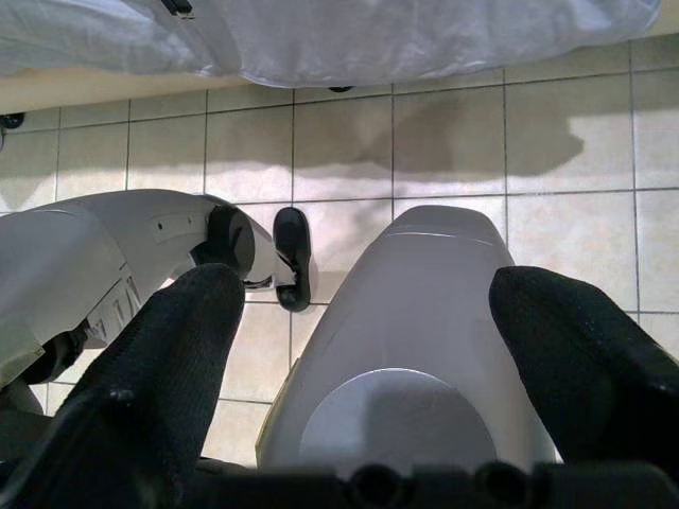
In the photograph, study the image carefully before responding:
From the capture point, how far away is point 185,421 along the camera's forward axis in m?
0.070

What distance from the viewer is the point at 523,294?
0.089 m

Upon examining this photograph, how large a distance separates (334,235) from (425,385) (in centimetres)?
62.5

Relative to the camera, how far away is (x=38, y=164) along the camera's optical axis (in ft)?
2.999

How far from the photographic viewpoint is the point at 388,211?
0.724 meters

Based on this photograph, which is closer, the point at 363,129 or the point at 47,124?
the point at 363,129

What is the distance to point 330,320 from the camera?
16.4 centimetres

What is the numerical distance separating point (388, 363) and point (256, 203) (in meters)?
0.680

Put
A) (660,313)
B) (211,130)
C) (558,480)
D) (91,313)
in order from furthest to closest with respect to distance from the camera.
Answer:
(211,130), (660,313), (91,313), (558,480)

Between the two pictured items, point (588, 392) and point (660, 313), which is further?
point (660, 313)

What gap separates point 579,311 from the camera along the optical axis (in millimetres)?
73

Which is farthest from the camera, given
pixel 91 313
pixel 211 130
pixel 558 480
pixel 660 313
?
pixel 211 130

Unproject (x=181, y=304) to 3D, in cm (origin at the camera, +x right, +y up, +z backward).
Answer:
(-2.8, -1.0, -7.8)

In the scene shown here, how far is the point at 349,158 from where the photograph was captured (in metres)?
0.738

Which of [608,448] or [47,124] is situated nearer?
[608,448]

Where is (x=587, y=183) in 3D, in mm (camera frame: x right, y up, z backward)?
(389, 104, -663)

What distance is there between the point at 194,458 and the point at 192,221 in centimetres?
32.7

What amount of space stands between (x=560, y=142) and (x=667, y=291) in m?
0.276

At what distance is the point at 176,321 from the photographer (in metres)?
0.073

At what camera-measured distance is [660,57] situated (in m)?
0.633

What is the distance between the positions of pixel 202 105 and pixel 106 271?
24.56 inches

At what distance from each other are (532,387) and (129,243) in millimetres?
271

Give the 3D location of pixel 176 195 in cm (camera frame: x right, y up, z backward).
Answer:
(-14.0, 4.8, -37.0)
